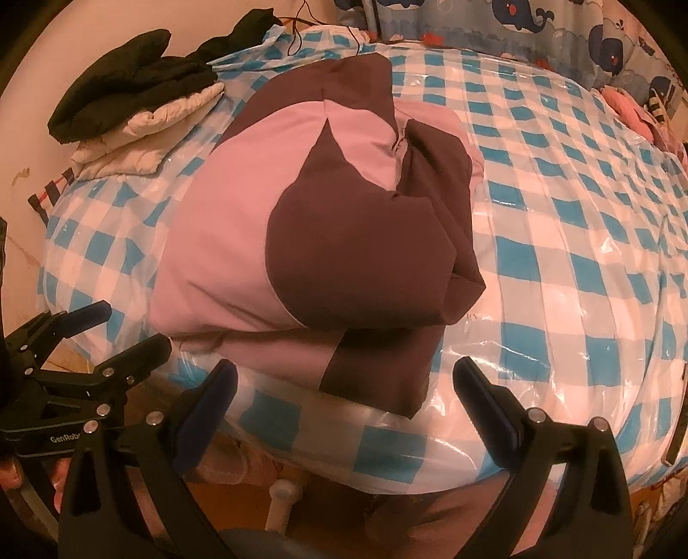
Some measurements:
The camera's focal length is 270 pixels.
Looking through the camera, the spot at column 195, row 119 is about 0.44 meters away.
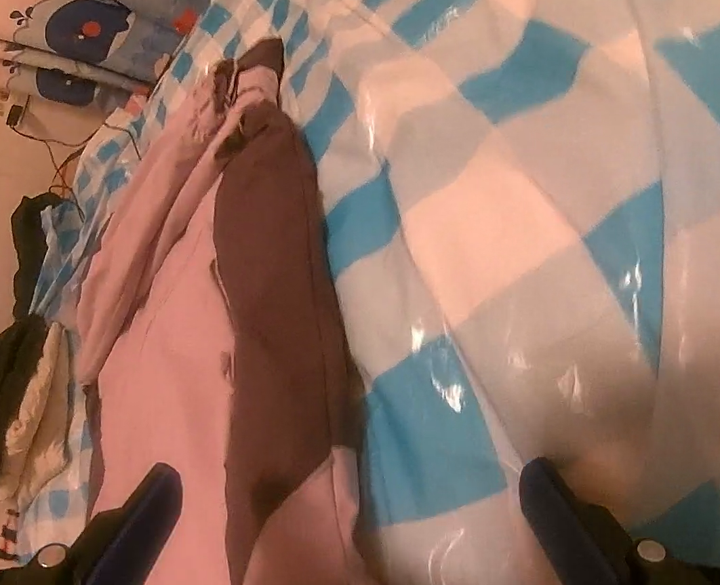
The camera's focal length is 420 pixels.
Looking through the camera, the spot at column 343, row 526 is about 0.13 meters away.
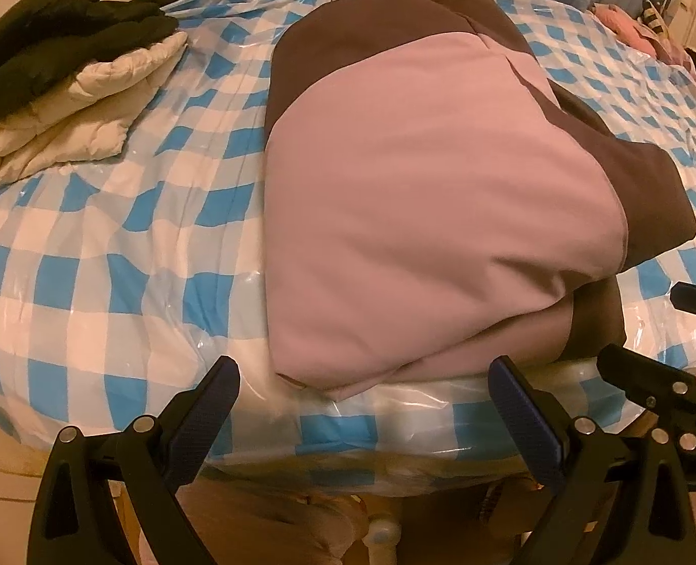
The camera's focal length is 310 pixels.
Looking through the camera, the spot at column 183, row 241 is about 0.28 meters away.
